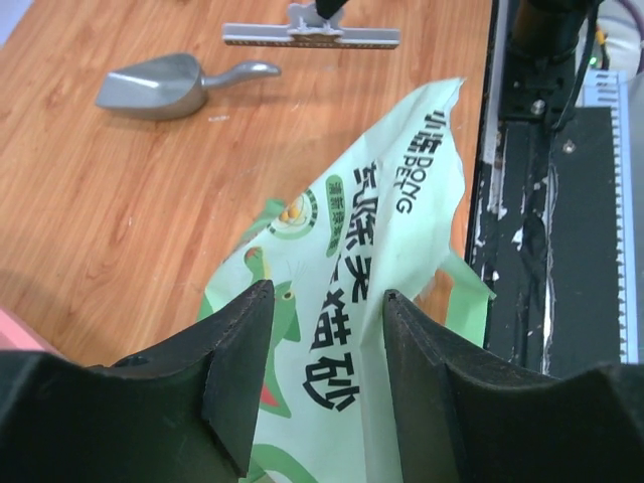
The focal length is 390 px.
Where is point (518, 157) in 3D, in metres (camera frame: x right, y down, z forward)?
(0.186, -0.086, 0.382)

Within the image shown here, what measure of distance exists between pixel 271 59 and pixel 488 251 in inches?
13.71

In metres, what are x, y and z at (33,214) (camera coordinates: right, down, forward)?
(-0.347, -0.036, 0.457)

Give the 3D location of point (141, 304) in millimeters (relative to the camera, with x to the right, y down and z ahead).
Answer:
(-186, 59, 389)

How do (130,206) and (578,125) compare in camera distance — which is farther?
(130,206)

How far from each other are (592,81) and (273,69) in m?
0.33

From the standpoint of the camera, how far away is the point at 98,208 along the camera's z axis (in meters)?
0.44

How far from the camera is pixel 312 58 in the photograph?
477 mm

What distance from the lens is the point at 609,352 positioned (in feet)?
0.99

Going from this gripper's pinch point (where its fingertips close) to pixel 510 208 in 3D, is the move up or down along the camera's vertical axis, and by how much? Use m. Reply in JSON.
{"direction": "up", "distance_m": 0.052}

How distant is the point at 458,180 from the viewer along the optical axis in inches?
6.46

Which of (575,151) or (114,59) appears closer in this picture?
(575,151)

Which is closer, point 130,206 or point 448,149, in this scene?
point 448,149

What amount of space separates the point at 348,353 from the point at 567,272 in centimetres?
25.2

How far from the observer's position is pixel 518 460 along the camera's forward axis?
5.0 centimetres

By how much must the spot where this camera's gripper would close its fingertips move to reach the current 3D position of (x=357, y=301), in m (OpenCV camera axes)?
(0.013, 0.006, 0.020)

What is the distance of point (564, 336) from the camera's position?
31.2 centimetres

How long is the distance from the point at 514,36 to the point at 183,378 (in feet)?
1.55

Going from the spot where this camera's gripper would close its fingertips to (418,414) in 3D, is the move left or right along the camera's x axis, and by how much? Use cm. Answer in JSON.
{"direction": "right", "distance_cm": 2.1}

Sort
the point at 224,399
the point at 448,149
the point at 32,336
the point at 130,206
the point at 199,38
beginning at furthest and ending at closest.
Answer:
the point at 199,38 → the point at 130,206 → the point at 32,336 → the point at 448,149 → the point at 224,399

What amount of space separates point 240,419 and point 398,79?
0.42 meters

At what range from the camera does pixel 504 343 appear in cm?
32.0

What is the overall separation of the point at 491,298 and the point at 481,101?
21.9 centimetres

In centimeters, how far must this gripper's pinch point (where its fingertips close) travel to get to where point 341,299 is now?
2.5

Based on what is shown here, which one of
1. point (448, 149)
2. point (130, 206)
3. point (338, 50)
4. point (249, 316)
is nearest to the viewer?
point (249, 316)

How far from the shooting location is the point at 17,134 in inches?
20.26

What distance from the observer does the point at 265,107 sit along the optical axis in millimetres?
460
